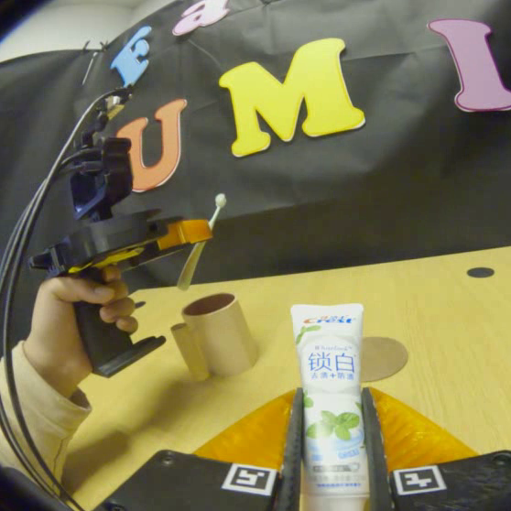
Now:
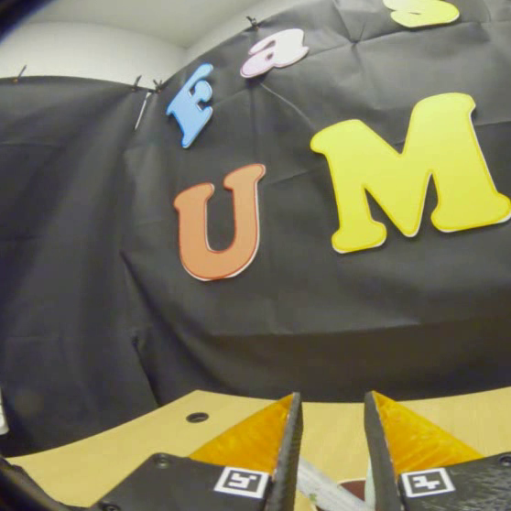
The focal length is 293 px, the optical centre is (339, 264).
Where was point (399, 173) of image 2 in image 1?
[280, 97]
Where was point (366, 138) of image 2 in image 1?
[259, 74]
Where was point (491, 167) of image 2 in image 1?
[350, 89]
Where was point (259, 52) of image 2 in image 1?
[190, 15]
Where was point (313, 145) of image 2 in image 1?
[220, 82]
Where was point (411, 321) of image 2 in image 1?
[286, 204]
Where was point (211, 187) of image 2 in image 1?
[145, 120]
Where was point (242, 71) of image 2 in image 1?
[174, 31]
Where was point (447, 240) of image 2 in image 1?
[315, 142]
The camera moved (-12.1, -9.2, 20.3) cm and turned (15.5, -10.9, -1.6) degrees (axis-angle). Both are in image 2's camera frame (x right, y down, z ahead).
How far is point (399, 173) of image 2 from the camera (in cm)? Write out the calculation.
Same point in image 1: (280, 97)
Lens distortion: too large to triangulate
Depth by eye ≈ 53.3 cm
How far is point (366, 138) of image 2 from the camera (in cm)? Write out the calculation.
Same point in image 1: (259, 74)
Lens distortion: too large to triangulate
Depth by eye ≈ 56.1 cm
